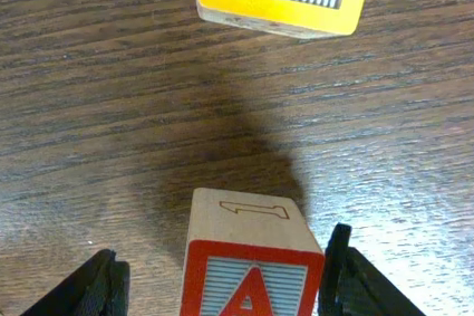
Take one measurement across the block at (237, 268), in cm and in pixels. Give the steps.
Real size ≈ 3.0 cm
Edges: (184, 263), (321, 276)
Size in the image = sqrt((321 - 184)^2 + (276 - 263)^2) = 138 px
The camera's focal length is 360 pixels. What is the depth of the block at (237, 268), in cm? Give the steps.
Distance = focal length * real size / size in the image = 360 * 3.0 / 138 = 7.8 cm
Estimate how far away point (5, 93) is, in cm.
9.9
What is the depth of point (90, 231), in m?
0.109
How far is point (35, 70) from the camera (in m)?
0.097
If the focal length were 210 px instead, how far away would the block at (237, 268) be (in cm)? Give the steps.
Distance = focal length * real size / size in the image = 210 * 3.0 / 138 = 4.6 cm
